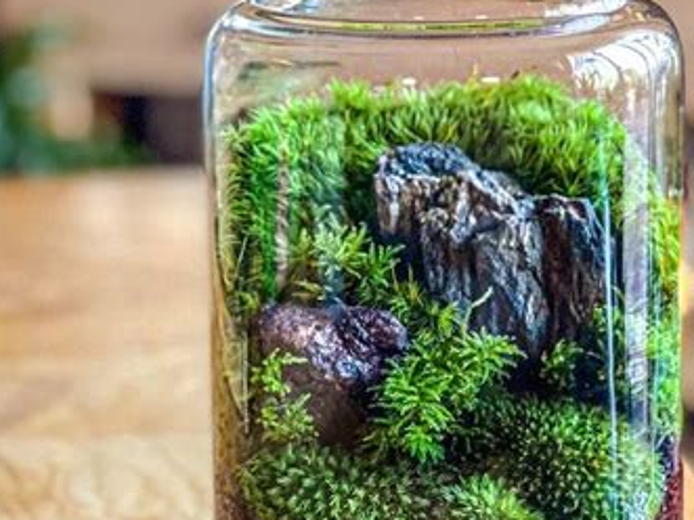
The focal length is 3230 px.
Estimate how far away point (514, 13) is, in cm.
76.9
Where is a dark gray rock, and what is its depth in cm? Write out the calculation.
Position in the image: (493, 244)
Endpoints: (378, 166), (592, 311)
Size in pixels = √((592 - 378)² + (311 - 166)²) = 258 px
Actual size ≈ 6.0 cm
Distance = focal length · actual size / size in pixels = 3230 · 6.0 / 258 = 75.1 cm
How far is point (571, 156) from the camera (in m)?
0.760
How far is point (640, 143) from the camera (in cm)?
77.3
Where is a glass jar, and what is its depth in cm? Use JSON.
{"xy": [445, 267], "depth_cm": 74.7}
